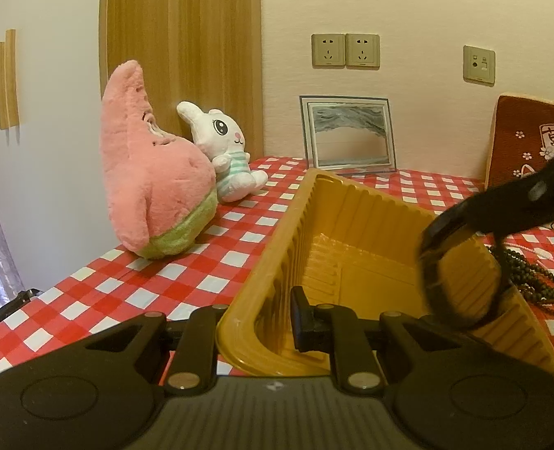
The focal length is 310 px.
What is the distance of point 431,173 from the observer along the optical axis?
2.287ft

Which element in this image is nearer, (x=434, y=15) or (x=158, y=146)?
(x=158, y=146)

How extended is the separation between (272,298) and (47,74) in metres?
0.557

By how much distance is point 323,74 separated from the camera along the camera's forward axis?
710 millimetres

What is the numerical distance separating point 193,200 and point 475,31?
74.8 centimetres

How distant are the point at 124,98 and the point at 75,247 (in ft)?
1.182

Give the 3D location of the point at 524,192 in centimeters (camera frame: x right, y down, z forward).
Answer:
(9.6, -1.2, 9.0)

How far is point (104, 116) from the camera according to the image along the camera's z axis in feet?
1.029

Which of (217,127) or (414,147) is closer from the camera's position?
(217,127)

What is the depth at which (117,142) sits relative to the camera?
1.036ft

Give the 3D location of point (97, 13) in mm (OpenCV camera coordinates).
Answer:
(-249, -290, 293)

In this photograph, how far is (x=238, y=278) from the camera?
13.24 inches

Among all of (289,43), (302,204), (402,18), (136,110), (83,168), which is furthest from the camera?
(289,43)

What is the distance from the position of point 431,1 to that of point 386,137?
385 millimetres

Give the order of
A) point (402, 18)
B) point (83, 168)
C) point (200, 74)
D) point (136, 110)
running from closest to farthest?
point (136, 110) → point (83, 168) → point (200, 74) → point (402, 18)

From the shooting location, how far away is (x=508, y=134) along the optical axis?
0.426 meters

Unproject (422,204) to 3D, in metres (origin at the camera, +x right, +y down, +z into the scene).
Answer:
(0.268, -0.036, 0.521)

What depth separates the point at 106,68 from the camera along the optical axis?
32.6cm

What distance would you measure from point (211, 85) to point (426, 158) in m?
0.544

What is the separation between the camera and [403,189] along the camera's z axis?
0.593 metres

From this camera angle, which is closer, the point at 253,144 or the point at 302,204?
the point at 302,204

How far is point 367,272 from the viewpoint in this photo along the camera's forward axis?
0.296 m

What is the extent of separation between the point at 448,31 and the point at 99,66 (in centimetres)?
73.8
